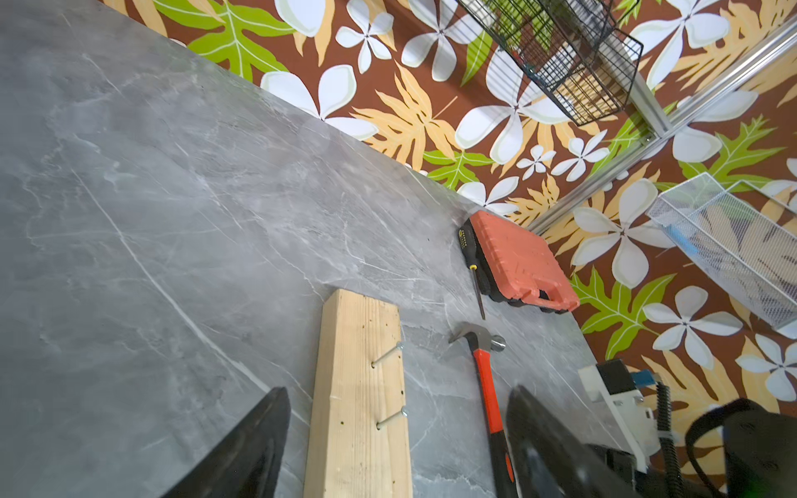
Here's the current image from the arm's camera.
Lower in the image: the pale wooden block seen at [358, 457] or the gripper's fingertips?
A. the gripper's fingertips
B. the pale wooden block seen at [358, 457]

B

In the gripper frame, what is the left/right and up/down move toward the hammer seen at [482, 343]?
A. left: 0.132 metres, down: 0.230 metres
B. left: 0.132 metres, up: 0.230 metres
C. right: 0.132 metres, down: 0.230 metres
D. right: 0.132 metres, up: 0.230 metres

C

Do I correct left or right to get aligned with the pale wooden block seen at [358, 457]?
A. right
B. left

B

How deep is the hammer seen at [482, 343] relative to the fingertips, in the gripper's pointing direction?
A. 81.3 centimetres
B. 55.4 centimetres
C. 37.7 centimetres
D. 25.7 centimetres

D

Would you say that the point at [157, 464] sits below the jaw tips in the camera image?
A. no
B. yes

B

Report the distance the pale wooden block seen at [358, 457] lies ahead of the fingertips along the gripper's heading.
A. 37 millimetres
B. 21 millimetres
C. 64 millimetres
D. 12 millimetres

C

